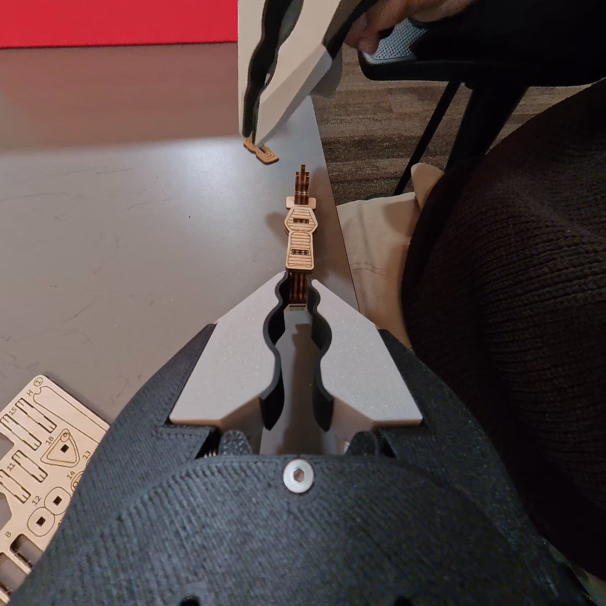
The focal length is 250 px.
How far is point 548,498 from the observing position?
0.542ft

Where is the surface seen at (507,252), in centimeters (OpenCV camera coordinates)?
(12.1, -3.0, 15.0)

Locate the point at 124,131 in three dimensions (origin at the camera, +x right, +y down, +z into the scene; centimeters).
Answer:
(-15.3, -14.7, 21.8)

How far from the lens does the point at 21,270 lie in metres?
0.170

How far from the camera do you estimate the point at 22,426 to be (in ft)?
0.451

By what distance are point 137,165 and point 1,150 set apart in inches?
4.33

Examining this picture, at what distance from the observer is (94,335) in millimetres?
158

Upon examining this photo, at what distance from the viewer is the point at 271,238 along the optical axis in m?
0.189

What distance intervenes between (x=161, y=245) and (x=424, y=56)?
27.9 centimetres

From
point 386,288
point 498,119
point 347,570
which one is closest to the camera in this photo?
point 347,570

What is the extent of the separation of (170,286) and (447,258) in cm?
20.1

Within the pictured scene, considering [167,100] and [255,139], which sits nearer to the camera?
[255,139]

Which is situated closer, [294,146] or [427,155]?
[294,146]

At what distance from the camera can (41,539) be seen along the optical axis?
0.399 ft

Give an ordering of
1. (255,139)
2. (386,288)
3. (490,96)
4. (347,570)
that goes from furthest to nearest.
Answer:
(490,96)
(386,288)
(255,139)
(347,570)

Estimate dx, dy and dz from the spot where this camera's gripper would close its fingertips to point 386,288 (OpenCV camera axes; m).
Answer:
(0.086, 0.000, 0.109)

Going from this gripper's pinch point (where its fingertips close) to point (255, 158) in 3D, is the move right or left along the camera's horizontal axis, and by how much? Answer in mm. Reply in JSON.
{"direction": "left", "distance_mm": 40}

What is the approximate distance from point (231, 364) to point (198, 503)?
3.8 cm

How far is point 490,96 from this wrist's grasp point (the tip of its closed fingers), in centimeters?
33.1

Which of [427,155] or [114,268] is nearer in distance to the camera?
[114,268]

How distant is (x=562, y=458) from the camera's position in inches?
5.81

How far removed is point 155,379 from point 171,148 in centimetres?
21.8

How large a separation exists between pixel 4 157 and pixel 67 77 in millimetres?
103

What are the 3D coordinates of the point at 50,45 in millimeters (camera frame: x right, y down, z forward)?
(-246, -251, 248)

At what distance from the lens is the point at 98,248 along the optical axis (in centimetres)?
17.9

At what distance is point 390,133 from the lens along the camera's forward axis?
126.0 cm

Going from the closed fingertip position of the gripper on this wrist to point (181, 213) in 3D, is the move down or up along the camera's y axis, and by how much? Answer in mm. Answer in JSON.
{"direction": "up", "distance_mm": 53}
